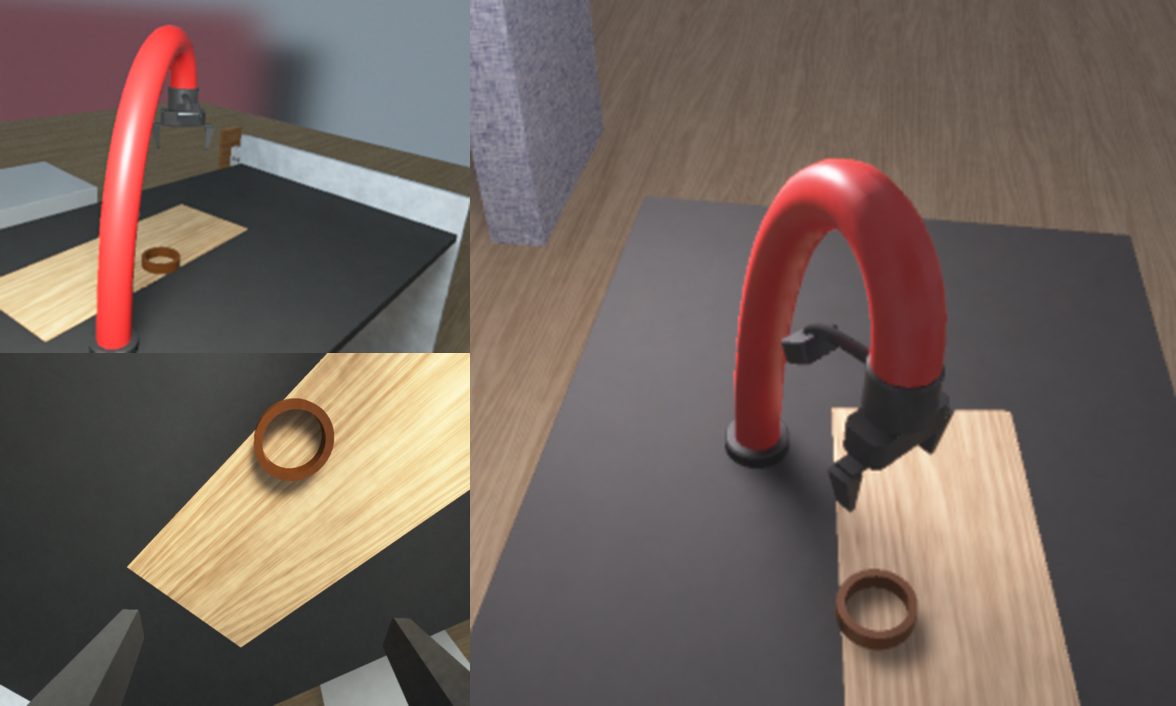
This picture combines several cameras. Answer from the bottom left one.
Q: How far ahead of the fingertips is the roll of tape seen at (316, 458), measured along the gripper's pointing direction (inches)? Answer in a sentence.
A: Along the tool axis, the roll of tape seen at (316, 458) sits beyond the tool tip by 11.0 inches.
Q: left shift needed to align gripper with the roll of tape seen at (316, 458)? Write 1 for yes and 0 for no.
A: 0
